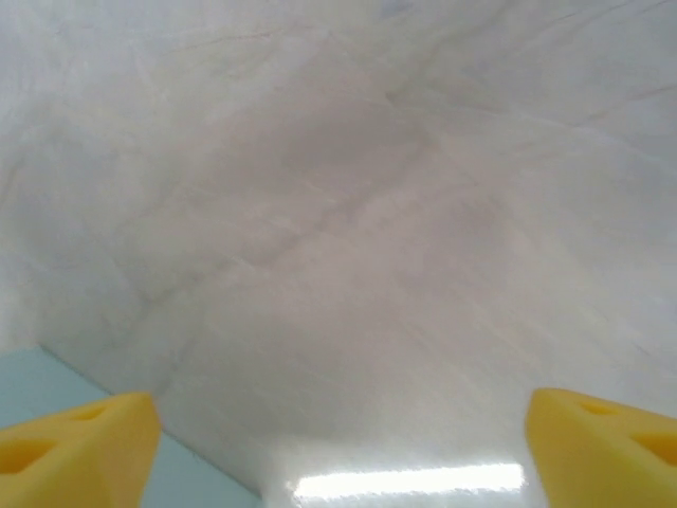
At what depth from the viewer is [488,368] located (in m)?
0.162

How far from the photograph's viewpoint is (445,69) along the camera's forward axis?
0.159m

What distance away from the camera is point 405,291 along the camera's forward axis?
169 millimetres

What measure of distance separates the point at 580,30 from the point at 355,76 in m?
0.082

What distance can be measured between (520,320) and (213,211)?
13.9cm

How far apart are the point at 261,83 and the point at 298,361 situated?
0.406 feet

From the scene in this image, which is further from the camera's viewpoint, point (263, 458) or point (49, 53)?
point (49, 53)

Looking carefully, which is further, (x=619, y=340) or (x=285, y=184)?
(x=285, y=184)

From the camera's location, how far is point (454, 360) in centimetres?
16.5

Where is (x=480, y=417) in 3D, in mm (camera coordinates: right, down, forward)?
(58, 64, 164)

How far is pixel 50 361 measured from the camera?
22.6 centimetres

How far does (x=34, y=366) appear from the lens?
21.8 centimetres

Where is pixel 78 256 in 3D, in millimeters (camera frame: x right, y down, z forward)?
(-135, 1, 218)

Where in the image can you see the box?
(36,409)

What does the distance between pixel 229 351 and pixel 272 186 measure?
80mm

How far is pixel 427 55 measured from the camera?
16.1 cm

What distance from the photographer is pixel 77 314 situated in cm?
22.1
